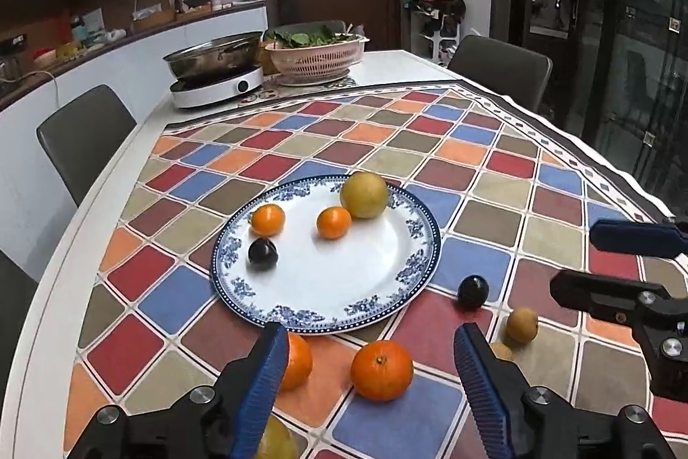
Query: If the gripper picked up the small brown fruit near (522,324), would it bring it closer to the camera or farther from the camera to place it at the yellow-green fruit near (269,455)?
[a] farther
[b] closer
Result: b
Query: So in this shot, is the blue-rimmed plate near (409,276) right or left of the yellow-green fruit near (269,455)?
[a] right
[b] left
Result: a
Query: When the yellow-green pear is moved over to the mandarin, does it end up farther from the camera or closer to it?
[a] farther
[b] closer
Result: b
